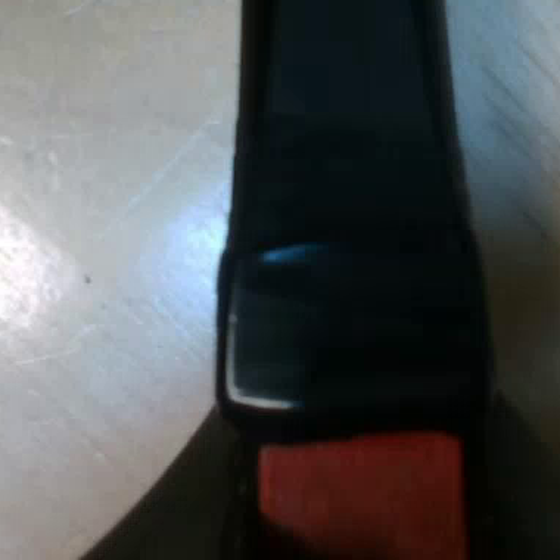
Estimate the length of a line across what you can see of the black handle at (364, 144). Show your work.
Real size: about 2.2 cm
Endpoints: (238, 144), (456, 144)
Size in the image = 456 - 238 = 218 px
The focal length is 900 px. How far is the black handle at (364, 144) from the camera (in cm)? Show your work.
Depth = focal length * real size / size in the image = 900 * 2.2 / 218 = 9.1 cm
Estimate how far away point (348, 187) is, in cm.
8.8
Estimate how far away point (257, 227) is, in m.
0.09
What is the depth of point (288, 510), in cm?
8.3
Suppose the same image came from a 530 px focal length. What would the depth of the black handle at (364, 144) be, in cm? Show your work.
Depth = focal length * real size / size in the image = 530 * 2.2 / 218 = 5.3 cm
